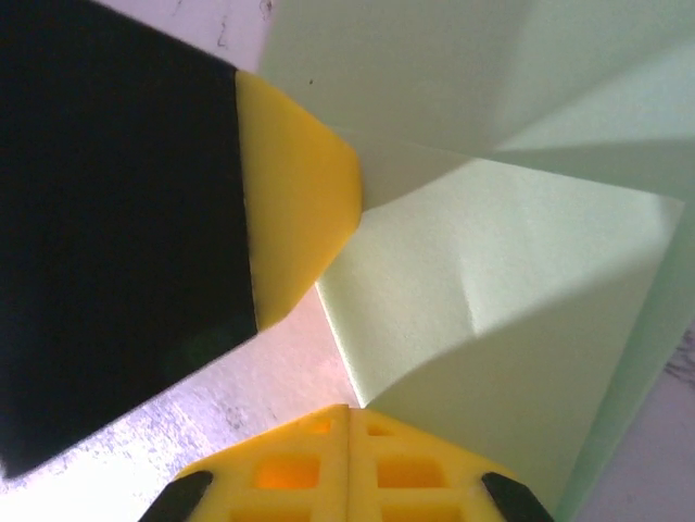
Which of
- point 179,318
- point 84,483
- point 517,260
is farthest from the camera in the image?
point 84,483

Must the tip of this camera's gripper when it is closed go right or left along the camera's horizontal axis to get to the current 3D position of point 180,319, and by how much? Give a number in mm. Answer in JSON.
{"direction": "left", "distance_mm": 22}

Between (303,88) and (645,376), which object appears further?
(303,88)

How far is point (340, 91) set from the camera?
0.093m

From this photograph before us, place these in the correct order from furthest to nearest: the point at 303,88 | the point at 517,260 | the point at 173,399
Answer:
the point at 173,399 > the point at 303,88 > the point at 517,260

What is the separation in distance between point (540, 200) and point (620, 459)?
44 millimetres

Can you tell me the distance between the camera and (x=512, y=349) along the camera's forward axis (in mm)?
77

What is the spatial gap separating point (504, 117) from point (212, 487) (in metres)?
0.076

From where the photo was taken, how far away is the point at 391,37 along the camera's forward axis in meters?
0.086

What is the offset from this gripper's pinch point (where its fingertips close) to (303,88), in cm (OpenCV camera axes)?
(-1.1, -7.6, 0.5)

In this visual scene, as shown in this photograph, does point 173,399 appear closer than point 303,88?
No

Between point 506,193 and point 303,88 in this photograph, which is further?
point 303,88

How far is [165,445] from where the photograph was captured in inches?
5.20

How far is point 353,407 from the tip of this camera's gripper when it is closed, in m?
0.005

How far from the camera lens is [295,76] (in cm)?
9.9

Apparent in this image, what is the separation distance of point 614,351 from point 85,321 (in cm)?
7.7

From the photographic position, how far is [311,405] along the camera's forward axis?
10.1 cm

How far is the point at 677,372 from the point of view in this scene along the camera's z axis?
0.064 m

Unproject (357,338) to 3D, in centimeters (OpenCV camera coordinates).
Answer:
(0.2, 1.6, 9.2)

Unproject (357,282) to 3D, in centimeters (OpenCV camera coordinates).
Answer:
(0.2, 0.4, 9.1)

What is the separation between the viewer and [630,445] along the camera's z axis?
0.224ft

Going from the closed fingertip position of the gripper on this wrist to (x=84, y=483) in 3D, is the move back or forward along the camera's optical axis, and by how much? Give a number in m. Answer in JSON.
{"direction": "forward", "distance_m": 0.066}

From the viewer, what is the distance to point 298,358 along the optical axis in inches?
4.05

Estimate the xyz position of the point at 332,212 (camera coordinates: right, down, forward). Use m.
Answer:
(-0.002, -0.009, 0.074)

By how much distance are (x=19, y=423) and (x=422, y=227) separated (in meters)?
0.067

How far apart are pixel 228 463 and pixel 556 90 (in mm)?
81

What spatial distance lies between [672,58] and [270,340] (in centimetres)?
9.4
